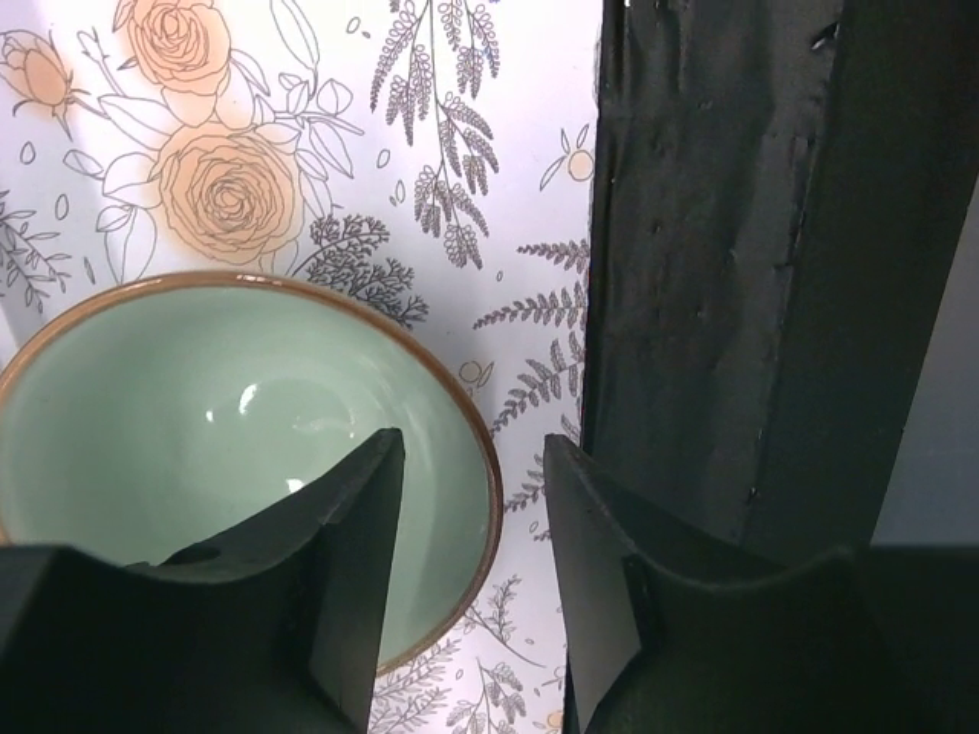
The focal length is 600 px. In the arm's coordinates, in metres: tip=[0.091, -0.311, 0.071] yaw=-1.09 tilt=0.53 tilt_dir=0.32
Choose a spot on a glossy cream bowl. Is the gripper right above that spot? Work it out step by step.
Glossy cream bowl: pixel (185, 398)
Spot straight below the gripper: (471, 445)
Error right in the image ≈ -0.078 m
Error up in the image ≈ 0.004 m
Image right, in the arm's axes = (cos(yaw), sin(yaw)) = (cos(-1.09), sin(-1.09)) = (0.462, -0.887)
Image up, in the arm's axes = (-sin(yaw), cos(yaw)) = (0.887, 0.462)
Move = error right × image right + error up × image up = -0.078 × (0.462, -0.887) + 0.004 × (0.887, 0.462) = (-0.032, 0.071) m
Target = tip + move = (0.091, -0.311) + (-0.032, 0.071) = (0.059, -0.240) m
Length of the move = √((-0.032)² + 0.071²) = 0.078 m
Lined up (within 0.02 m)? 0.078 ≥ 0.02, so no
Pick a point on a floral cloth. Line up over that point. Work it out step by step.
Floral cloth: pixel (383, 152)
Spot straight below the gripper: (471, 445)
Error right in the image ≈ -0.022 m
Error up in the image ≈ 0.069 m
Image right, in the arm's axes = (cos(yaw), sin(yaw)) = (cos(-1.09), sin(-1.09)) = (0.462, -0.887)
Image up, in the arm's axes = (-sin(yaw), cos(yaw)) = (0.887, 0.462)
Move = error right × image right + error up × image up = -0.022 × (0.462, -0.887) + 0.069 × (0.887, 0.462) = (0.051, 0.051) m
Target = tip + move = (0.091, -0.311) + (0.051, 0.051) = (0.142, -0.260) m
Length of the move = √(0.051² + 0.051²) = 0.072 m
Lined up already (within 0.02 m)? 0.072 ≥ 0.02, so no
